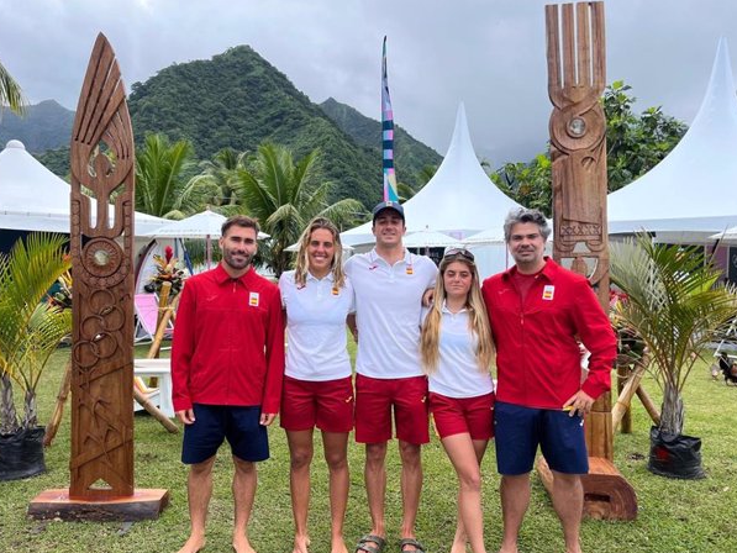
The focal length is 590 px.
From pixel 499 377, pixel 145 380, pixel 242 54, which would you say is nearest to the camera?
pixel 499 377

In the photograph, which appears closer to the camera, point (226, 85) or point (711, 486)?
point (711, 486)

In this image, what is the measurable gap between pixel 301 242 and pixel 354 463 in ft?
7.14

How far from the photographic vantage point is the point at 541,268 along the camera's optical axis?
2745mm

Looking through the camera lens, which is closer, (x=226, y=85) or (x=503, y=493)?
(x=503, y=493)

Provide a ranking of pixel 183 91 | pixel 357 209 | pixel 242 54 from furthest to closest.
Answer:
pixel 242 54 > pixel 183 91 > pixel 357 209

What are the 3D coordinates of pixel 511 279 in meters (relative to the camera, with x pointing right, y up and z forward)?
(0.68, -0.01, 2.82)

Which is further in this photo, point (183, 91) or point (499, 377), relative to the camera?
point (183, 91)

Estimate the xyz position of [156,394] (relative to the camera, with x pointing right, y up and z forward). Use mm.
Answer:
(-1969, -1093, 5503)

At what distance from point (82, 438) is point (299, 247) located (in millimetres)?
1768

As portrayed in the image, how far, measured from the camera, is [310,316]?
287 cm

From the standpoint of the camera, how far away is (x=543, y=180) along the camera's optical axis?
21.0 metres

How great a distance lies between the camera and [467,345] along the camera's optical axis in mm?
2750

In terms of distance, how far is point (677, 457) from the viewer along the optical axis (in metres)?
4.06

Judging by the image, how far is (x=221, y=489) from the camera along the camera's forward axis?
3.95 m

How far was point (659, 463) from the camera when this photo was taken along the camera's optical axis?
4144 millimetres

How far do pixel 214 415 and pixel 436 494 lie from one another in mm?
1683

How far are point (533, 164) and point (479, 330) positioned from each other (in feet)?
73.7

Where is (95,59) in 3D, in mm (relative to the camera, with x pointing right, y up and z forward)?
(-1605, 1274, 3495)

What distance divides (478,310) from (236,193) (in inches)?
714

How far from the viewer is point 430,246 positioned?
12.8m

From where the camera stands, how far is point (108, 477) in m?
3.46

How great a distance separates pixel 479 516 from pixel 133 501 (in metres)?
1.99
